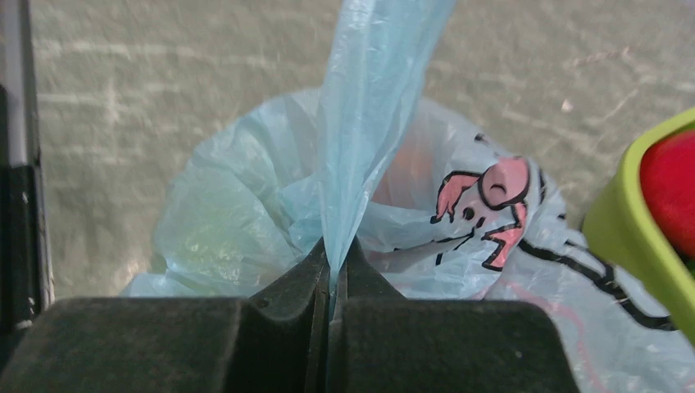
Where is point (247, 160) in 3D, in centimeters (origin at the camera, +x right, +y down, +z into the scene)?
(-5.2, -1.7, 17.3)

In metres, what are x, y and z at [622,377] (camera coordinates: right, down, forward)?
(0.101, 0.069, 0.133)

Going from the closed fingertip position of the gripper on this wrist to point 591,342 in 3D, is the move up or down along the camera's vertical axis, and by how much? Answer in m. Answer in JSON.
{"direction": "down", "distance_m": 0.038}

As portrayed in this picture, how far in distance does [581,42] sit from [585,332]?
1.215ft

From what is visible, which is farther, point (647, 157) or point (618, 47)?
point (618, 47)

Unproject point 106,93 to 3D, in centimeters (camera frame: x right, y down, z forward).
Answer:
(-20.2, -8.2, 28.6)

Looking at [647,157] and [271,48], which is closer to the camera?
[647,157]

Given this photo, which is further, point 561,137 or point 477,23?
point 477,23

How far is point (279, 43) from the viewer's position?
332mm

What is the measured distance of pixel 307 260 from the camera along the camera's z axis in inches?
4.26

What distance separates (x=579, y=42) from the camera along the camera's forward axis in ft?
1.26

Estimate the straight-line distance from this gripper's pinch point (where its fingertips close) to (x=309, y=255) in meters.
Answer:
0.04

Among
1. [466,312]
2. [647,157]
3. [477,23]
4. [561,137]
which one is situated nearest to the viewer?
[466,312]

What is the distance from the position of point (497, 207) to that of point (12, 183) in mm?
307

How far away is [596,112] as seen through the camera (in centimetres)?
34.0

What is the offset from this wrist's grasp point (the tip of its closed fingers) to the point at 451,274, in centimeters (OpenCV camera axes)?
(4.4, 1.2, -1.1)

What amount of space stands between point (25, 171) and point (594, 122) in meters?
0.47

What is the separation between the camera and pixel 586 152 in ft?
1.04

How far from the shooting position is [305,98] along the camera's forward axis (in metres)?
0.19

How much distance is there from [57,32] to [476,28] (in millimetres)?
398

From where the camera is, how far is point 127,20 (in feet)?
1.06

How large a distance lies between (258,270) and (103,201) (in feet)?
0.56

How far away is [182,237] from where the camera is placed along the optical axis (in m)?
0.15

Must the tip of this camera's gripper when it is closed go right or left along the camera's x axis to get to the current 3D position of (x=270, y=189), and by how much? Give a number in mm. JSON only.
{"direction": "left", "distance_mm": 34}

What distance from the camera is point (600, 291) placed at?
0.14 meters

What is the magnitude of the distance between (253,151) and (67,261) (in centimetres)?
15.7

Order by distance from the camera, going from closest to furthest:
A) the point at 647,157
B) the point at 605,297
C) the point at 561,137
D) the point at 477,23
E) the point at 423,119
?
1. the point at 605,297
2. the point at 423,119
3. the point at 647,157
4. the point at 561,137
5. the point at 477,23
